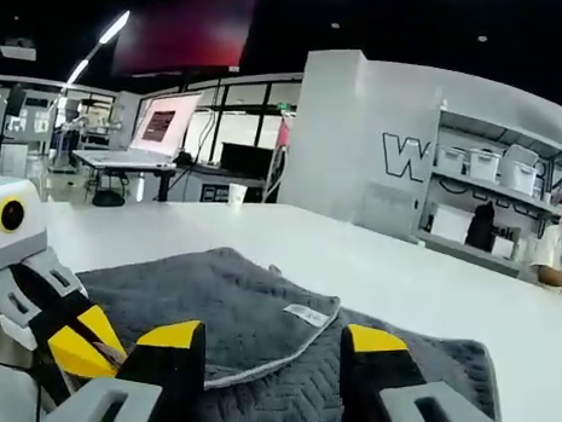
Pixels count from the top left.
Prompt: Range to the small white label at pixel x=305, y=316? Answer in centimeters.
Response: approx. 29.2cm

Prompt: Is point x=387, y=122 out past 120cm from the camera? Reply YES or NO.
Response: YES

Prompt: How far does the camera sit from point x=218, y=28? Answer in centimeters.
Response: approx. 59.3cm

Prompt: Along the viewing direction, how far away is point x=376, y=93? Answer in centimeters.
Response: approx. 263.2cm

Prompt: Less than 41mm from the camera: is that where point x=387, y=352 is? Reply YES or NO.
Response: NO

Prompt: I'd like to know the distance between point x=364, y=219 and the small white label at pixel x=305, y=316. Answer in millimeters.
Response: approx. 1938mm

